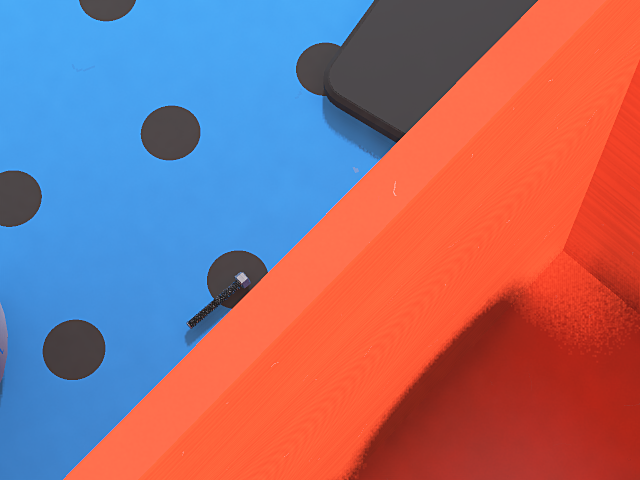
How much is the distance from the point at 528,398 to the bolt near 219,300? I need it in inches. Just the number.
4.2

Has the point at 6,335 got more than 8 in of space between it and the camera? True or false?
true

The bolt near 219,300 is how far from the camera? I need it in inches. Just the number.
20.9

How far off is the point at 522,456 from whoever took this picture? I need it in inches. Just the number.
20.2

Out of the point at 503,158 and the point at 243,7, which one is the farther away?
point at 243,7

In three-dimensional space, how far apart are the point at 594,469 and the point at 620,379? I need it in inches. Just the number.
1.2

Range to the point at 594,469? I need it in inches. Just the number.
20.1

Estimate depth: the point at 528,398. I need it in inches. Just the number.
20.4

